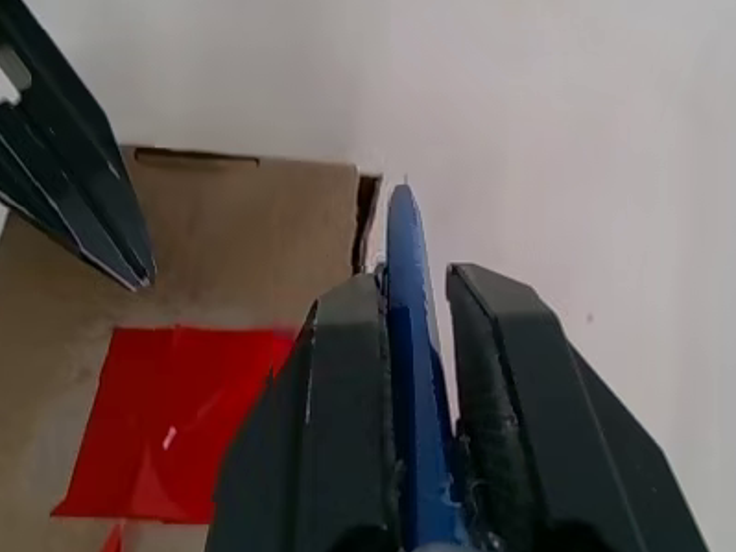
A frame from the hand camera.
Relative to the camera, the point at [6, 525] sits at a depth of 0.161 m.
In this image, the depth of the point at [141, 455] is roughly 0.167 m.
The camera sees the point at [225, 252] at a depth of 0.194 m.
